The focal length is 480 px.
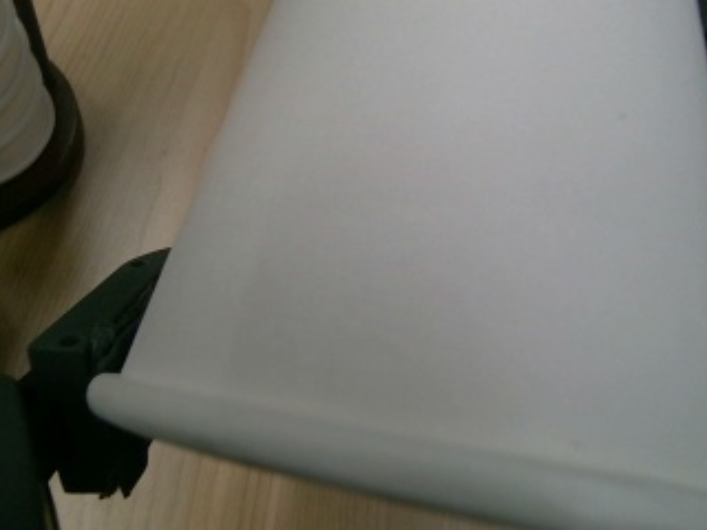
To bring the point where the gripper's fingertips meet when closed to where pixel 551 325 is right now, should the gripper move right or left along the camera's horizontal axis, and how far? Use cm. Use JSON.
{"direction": "right", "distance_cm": 1.7}

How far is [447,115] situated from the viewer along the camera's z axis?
0.072 metres

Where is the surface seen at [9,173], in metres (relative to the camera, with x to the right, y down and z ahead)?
(-0.132, -0.035, 0.179)

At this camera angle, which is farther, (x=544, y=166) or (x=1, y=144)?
(x=1, y=144)

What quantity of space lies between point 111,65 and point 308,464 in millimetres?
243

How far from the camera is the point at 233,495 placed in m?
0.167

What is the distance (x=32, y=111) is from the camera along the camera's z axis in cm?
17.8

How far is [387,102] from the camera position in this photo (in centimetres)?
7.4

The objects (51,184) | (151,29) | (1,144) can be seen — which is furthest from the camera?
(151,29)

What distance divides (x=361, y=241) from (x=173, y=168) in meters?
0.176

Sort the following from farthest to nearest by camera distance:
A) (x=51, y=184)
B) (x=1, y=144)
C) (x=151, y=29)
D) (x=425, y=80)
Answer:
(x=151, y=29)
(x=51, y=184)
(x=1, y=144)
(x=425, y=80)

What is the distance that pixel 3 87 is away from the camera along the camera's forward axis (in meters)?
0.159

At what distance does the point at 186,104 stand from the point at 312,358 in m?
0.209

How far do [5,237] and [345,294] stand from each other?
0.182 metres

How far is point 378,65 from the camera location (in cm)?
7.7

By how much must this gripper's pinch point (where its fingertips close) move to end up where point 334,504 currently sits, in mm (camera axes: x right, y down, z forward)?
(-14, 85, 62)

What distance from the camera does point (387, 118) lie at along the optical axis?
7.3cm

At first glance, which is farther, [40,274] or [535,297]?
[40,274]

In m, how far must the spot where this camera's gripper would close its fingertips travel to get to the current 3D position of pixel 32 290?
0.146

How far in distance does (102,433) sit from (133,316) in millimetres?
17

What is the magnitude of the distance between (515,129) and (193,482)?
0.513 feet

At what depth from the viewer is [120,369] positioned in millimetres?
65

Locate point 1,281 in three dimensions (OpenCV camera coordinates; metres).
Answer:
(-0.134, 0.006, 0.177)

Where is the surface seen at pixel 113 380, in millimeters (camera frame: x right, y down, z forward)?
(-31, 15, 61)

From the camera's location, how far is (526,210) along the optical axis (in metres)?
0.066

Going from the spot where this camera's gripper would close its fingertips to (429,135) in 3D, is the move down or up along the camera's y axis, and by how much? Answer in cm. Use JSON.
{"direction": "up", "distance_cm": 2.1}

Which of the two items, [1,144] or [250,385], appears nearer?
[250,385]
